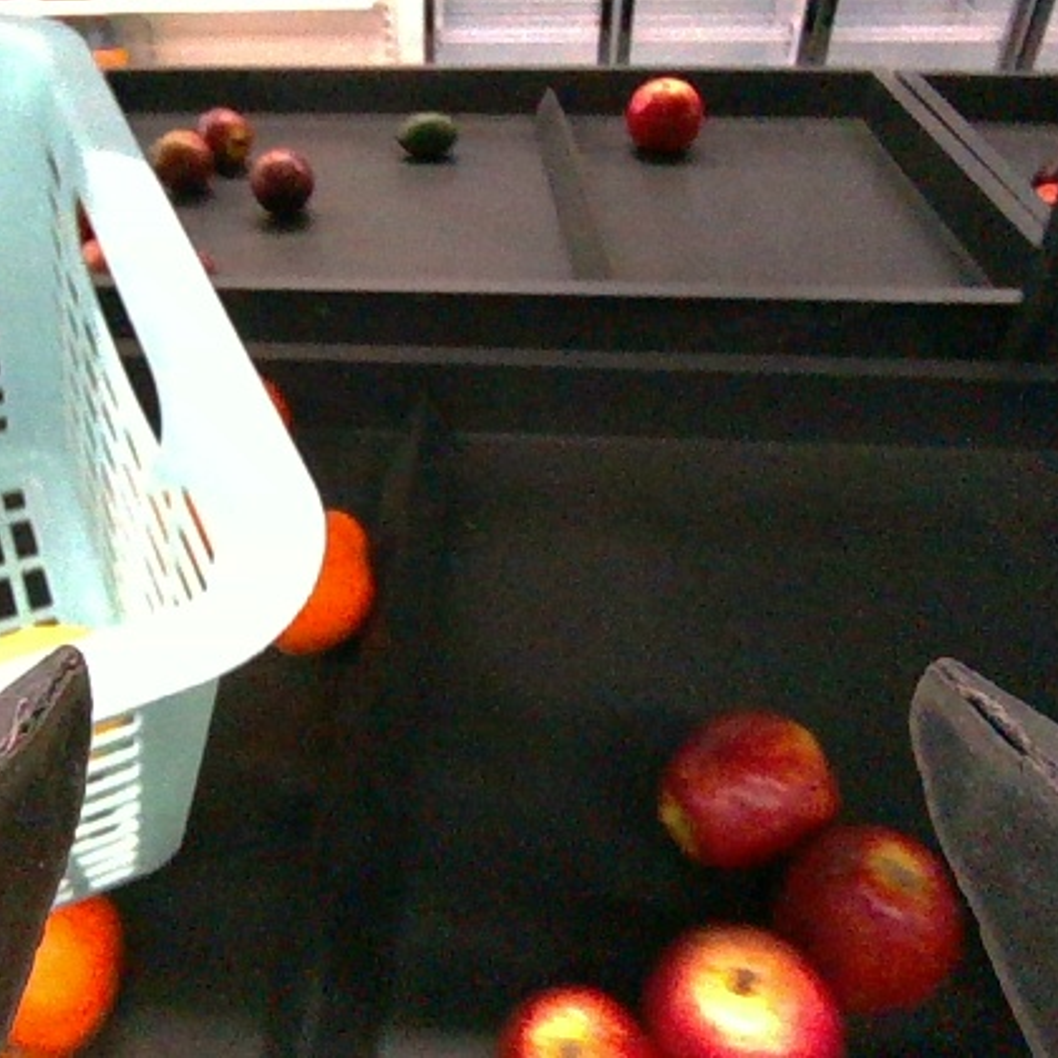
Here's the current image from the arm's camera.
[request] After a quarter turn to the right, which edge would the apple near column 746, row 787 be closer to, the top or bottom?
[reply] bottom
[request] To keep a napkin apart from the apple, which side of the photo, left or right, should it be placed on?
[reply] left
